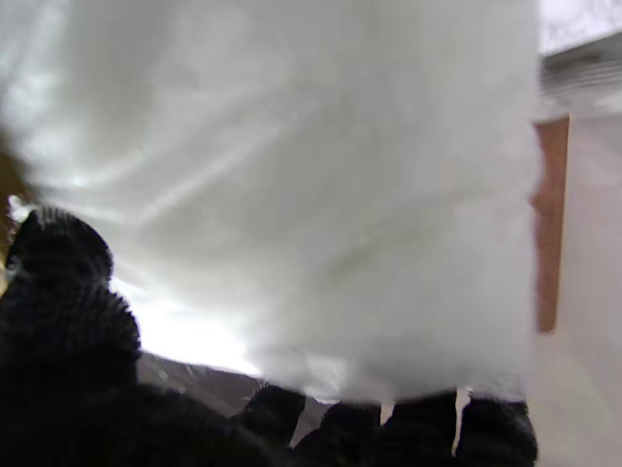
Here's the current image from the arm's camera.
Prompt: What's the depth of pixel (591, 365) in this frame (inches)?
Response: Somewhere near 12.8 inches.

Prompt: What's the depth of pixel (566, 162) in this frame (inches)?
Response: Somewhere near 14.9 inches.

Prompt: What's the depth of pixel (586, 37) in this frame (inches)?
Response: Somewhere near 13.9 inches.

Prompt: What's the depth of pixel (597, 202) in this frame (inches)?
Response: Somewhere near 13.9 inches.

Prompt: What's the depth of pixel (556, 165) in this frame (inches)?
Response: Somewhere near 15.1 inches.

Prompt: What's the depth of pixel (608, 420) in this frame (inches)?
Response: Somewhere near 12.0 inches.

